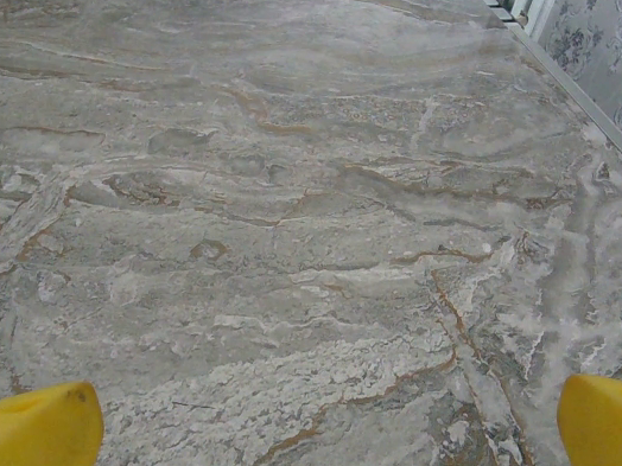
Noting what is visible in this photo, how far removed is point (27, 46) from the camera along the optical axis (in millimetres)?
303

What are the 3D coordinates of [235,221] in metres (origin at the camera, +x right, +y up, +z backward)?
(-0.034, 0.005, -0.213)

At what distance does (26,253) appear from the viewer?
196 mm

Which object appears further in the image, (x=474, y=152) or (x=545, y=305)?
(x=474, y=152)

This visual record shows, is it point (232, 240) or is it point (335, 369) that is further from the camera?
point (232, 240)

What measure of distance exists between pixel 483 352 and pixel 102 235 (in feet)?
0.542

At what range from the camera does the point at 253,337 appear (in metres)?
0.175

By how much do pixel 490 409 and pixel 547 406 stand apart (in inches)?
0.83

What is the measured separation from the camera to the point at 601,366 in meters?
0.172

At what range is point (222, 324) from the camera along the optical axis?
17.9 cm

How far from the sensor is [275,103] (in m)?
0.274

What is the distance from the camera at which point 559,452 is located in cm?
15.2

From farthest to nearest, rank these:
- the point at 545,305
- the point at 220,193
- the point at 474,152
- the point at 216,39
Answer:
the point at 216,39 > the point at 474,152 > the point at 220,193 > the point at 545,305

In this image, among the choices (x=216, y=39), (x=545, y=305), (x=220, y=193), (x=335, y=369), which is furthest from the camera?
(x=216, y=39)

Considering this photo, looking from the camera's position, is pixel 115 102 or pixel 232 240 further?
pixel 115 102

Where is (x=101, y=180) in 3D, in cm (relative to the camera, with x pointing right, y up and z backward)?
(-10.1, 2.5, -22.6)

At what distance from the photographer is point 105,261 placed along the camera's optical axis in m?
0.195

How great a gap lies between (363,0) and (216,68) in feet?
0.508

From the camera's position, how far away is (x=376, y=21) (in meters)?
0.350

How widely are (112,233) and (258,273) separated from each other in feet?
0.223

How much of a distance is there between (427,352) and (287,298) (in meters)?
0.058

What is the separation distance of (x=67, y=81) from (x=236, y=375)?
0.717ft

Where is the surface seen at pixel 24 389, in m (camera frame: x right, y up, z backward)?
(-0.097, -0.053, -0.159)
